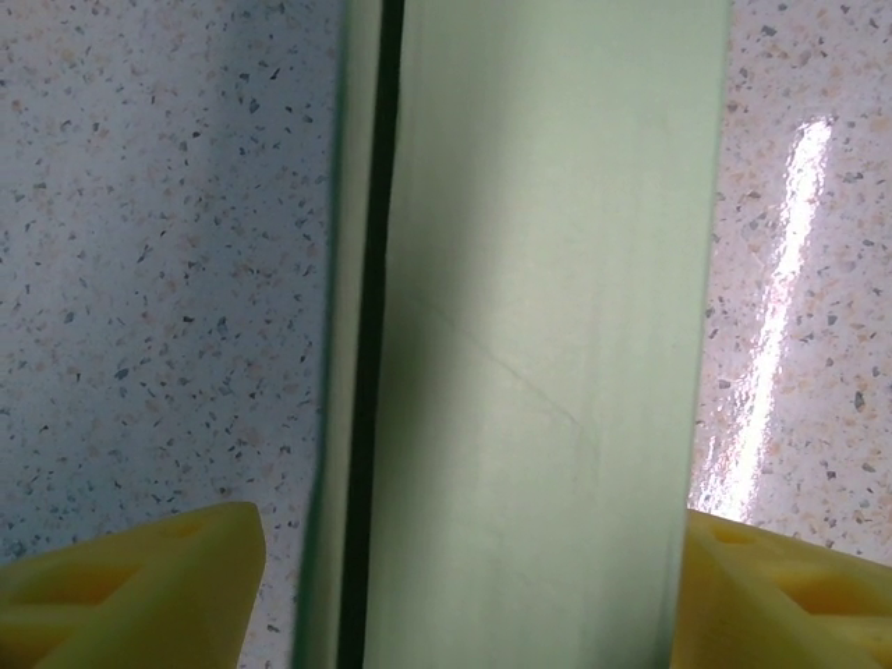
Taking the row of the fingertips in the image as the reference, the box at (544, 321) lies above it.
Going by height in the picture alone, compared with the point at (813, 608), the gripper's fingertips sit higher.
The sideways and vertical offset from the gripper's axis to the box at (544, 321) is 1.0 cm to the right and 4.6 cm up.
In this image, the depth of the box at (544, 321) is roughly 6.3 cm.
